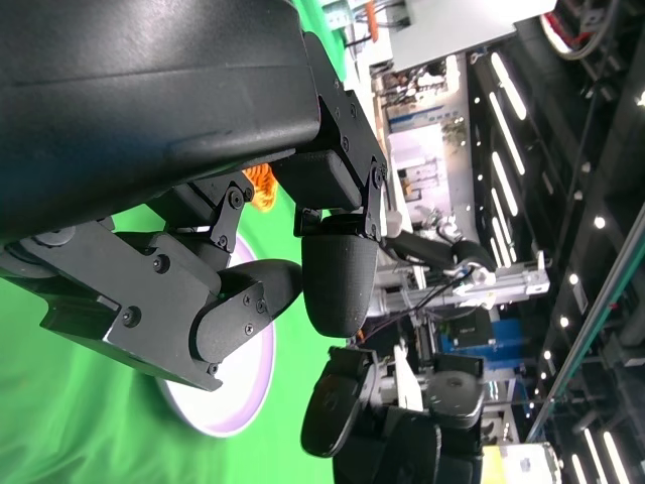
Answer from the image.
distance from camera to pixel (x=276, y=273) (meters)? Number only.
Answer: 0.13
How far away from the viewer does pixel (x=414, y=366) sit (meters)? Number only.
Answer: 3.32
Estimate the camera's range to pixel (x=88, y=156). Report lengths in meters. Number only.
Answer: 0.05
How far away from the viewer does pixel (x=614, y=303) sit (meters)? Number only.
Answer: 4.87
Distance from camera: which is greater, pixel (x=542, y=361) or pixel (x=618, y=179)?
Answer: pixel (x=542, y=361)
